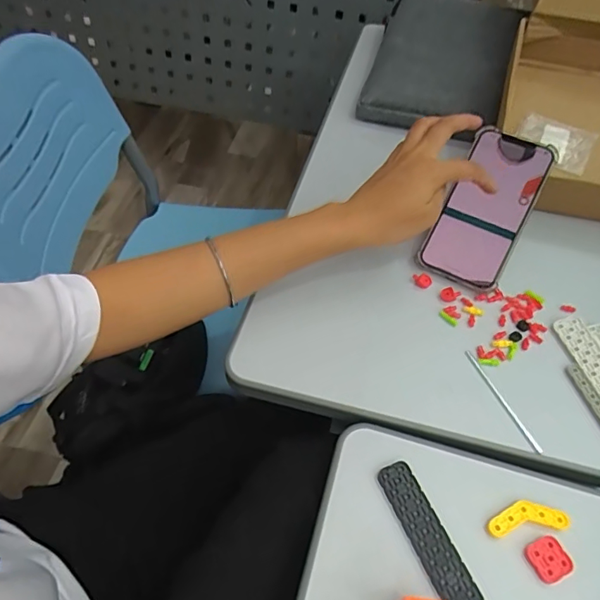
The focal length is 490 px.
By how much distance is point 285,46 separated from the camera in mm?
1138

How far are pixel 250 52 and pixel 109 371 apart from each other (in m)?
0.848

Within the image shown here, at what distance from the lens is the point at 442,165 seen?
42.8cm

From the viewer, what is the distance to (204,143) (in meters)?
1.648

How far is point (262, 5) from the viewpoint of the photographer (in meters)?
1.084

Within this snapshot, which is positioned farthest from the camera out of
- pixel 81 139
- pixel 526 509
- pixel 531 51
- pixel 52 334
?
pixel 81 139

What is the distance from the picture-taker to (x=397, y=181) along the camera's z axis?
422mm

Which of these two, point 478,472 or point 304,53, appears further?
point 304,53

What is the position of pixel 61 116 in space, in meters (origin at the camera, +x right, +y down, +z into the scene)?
(-0.343, -0.263, 0.703)

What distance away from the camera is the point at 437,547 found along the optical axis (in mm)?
338

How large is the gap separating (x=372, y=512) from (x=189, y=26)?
3.609 feet

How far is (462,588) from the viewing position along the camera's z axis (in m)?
0.324

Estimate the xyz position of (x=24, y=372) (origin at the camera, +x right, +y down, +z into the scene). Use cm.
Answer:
(-16.9, 4.4, 30.1)

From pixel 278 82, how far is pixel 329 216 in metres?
0.940

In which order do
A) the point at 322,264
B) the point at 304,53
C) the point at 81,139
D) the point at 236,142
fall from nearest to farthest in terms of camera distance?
the point at 322,264 < the point at 81,139 < the point at 304,53 < the point at 236,142

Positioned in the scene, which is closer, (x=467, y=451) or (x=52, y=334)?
(x=52, y=334)

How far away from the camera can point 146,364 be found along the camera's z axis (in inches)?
26.10

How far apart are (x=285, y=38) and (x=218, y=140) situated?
0.589 m

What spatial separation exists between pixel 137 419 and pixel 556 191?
56.3 centimetres

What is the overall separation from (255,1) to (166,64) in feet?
0.918

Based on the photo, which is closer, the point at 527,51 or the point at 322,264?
the point at 322,264

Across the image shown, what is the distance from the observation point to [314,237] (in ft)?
1.365

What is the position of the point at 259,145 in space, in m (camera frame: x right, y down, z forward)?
(-0.147, -0.559, 1.770)
